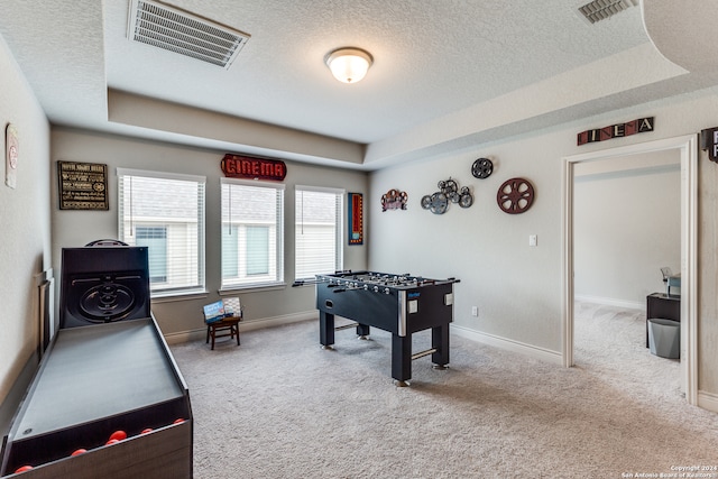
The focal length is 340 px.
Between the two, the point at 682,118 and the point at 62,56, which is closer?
the point at 62,56

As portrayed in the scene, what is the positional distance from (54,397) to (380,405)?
1.96 m

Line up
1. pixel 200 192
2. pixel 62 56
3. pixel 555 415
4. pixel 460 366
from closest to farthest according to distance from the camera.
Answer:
pixel 62 56, pixel 555 415, pixel 460 366, pixel 200 192

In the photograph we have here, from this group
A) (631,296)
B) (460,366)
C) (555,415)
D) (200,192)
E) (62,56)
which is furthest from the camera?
(631,296)

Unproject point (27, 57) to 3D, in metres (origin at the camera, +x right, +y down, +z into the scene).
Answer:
(-1.97, -1.08, 2.00)

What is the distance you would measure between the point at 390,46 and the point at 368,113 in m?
1.40

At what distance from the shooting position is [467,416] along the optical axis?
2.44m

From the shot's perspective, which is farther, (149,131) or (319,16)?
(149,131)

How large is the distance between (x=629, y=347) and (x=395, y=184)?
3631 mm

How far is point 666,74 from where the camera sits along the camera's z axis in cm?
240

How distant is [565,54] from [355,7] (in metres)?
1.69

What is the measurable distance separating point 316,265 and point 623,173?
18.6ft

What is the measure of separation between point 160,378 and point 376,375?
1.94 metres

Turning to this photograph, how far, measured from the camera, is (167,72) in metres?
2.85

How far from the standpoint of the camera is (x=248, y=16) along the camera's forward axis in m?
2.12

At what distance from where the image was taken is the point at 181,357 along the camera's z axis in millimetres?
3598

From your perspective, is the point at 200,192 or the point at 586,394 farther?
the point at 200,192

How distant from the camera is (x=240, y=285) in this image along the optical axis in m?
4.55

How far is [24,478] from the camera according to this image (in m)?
0.99

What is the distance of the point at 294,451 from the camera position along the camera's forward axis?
2.05 meters

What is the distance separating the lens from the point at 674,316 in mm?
3869

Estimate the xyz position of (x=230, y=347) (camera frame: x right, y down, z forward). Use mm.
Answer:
(-1488, 1248, 3914)

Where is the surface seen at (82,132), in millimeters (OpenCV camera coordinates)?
(-2870, -1106, 3506)
